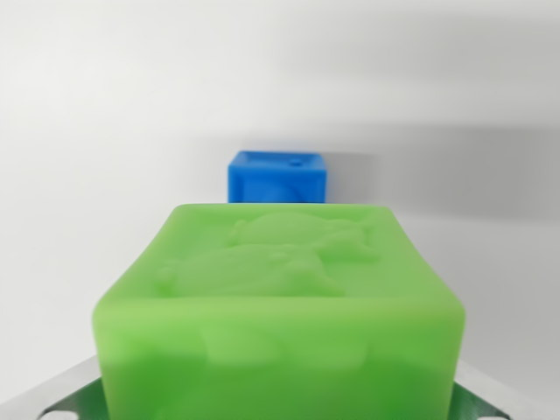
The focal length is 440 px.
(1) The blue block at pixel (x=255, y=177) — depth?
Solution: 24.0 cm.
